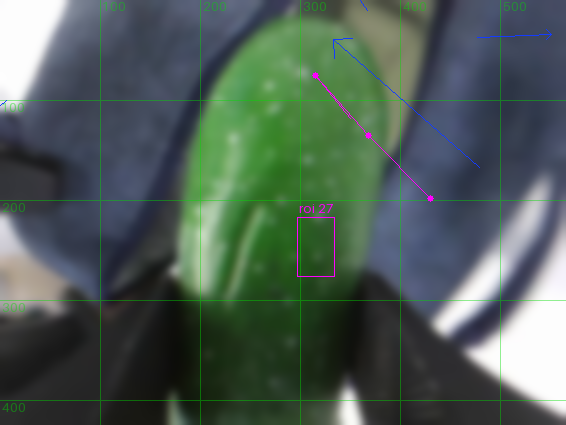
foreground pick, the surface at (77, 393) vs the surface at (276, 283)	The surface at (77, 393).
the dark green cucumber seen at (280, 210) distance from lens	0.102 m.
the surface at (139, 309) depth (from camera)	0.098 m.
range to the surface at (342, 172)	0.105 m.
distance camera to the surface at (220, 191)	0.105 m.
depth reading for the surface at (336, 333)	0.112 m.
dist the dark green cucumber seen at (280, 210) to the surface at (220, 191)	0.013 m.
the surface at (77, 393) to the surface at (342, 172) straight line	0.062 m.
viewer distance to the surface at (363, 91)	0.107 m.
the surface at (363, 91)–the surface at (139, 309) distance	0.063 m.
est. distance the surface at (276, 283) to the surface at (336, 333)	0.019 m.
